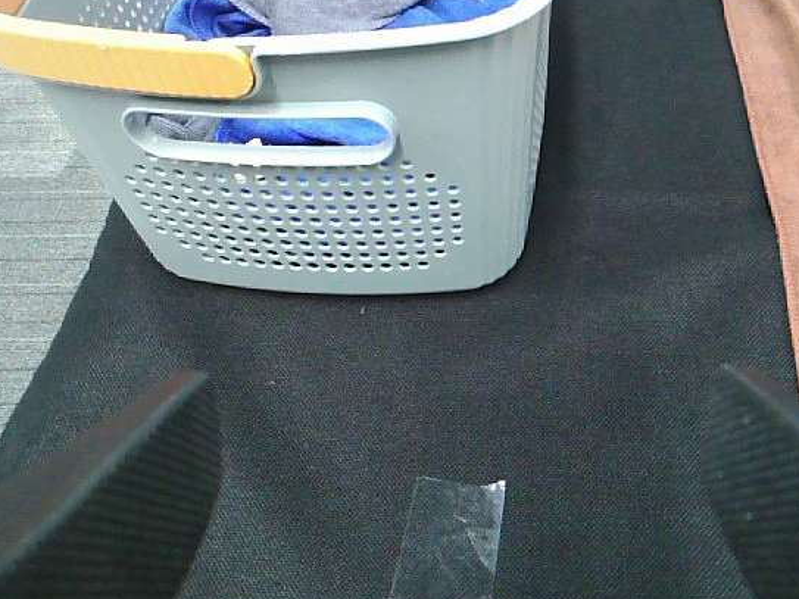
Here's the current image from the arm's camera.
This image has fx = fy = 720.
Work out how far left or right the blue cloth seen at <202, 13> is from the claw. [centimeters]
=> 16.7 cm to the left.
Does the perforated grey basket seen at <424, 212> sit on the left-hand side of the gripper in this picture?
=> Yep.
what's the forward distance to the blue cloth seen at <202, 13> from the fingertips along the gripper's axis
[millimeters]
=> 408 mm.
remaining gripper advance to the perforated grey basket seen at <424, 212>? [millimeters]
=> 233 mm.
